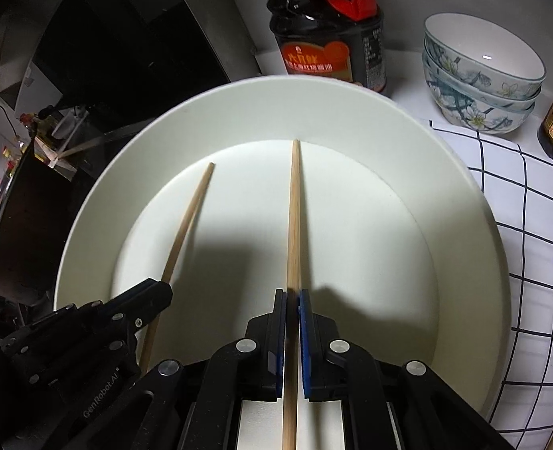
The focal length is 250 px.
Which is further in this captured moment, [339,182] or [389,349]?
[339,182]

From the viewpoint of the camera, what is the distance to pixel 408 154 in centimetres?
11.3

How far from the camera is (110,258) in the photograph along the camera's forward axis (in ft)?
0.646

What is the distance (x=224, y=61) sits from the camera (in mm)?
231

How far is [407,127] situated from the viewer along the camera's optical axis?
105mm

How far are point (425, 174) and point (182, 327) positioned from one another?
178 mm

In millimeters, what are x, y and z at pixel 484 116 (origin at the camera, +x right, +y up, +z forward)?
(164, 92, 130)

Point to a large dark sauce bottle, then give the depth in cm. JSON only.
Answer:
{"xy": [329, 46], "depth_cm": 15.0}

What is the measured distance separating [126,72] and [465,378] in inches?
17.52

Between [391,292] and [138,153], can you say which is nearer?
[391,292]

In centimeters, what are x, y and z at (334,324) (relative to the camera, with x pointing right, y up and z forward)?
(2.3, -4.0, 9.1)

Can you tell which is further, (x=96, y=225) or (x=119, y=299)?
(x=96, y=225)

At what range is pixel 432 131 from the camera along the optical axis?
0.094m

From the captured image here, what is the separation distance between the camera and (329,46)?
150 millimetres

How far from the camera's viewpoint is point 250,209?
0.175 meters

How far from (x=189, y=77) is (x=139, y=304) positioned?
263mm

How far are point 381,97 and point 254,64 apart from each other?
9.66 inches

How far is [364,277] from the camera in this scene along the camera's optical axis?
13.1 centimetres

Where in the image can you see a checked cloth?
[537, 225]
